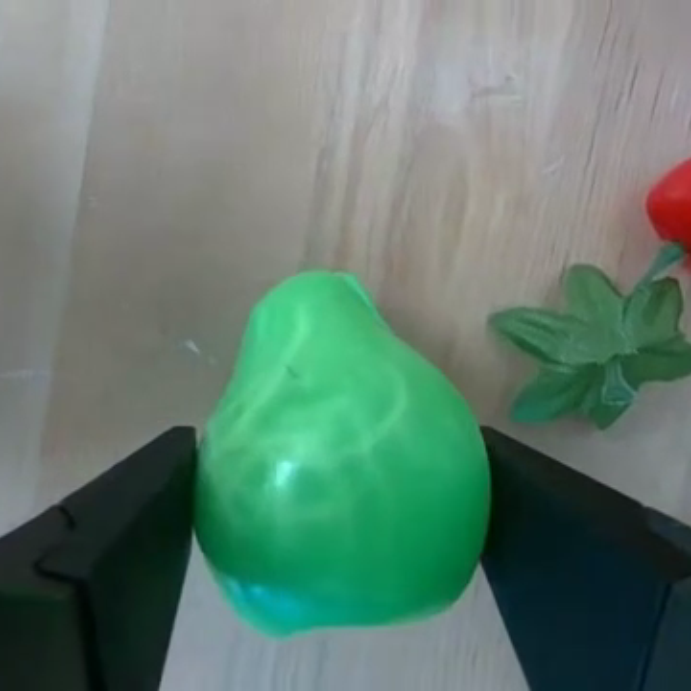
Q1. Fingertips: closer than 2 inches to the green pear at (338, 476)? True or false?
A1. true

